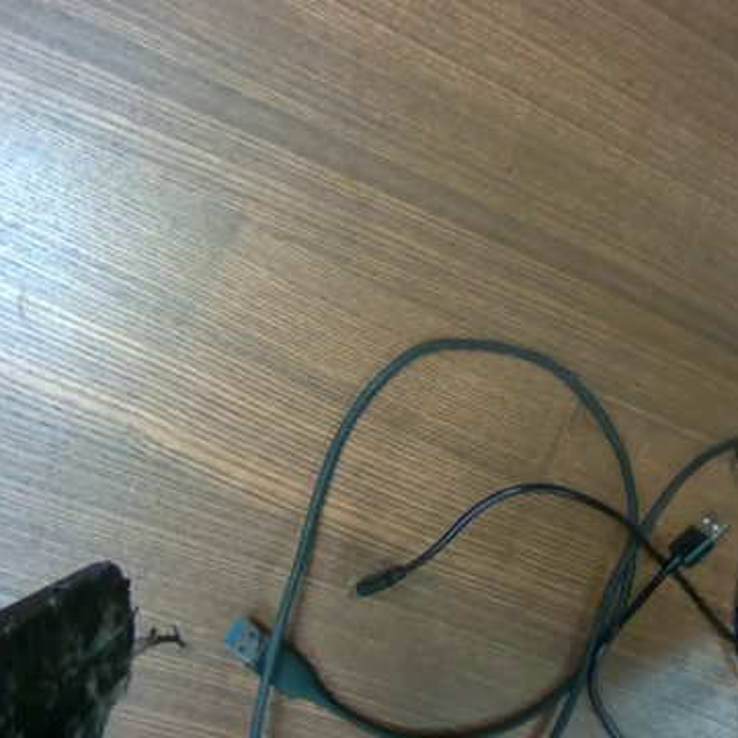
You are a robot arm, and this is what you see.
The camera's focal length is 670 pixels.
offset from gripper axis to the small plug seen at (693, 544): right: 11.3 cm and down: 14.0 cm
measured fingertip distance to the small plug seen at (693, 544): 25.2 cm
